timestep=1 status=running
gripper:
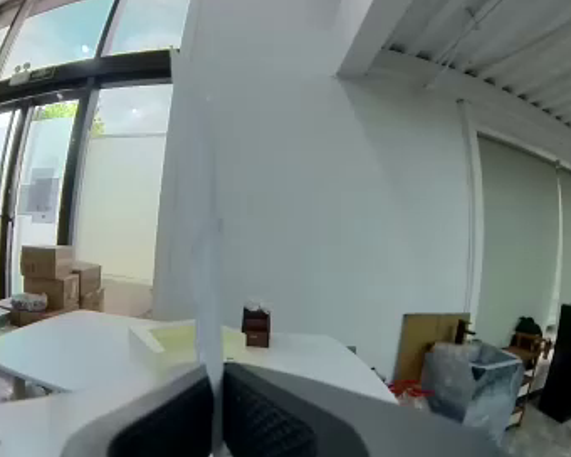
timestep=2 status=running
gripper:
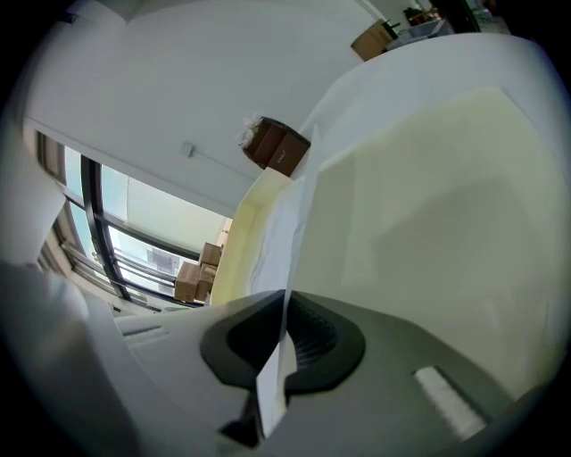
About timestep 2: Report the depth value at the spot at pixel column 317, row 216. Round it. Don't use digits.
sixteen centimetres

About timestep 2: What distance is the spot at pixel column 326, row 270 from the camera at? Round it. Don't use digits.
thirteen centimetres

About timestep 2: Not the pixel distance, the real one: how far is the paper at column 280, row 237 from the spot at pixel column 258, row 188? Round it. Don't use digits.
twelve centimetres

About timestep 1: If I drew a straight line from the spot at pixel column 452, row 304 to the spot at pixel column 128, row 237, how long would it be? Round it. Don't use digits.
two hundred fifty-three centimetres

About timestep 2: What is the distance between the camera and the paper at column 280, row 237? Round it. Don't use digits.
twenty-two centimetres

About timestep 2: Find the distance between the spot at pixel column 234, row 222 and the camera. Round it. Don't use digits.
thirty-five centimetres

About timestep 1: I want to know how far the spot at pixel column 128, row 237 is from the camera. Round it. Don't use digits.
one hundred seventy-four centimetres

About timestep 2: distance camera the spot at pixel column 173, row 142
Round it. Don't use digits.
sixty-five centimetres

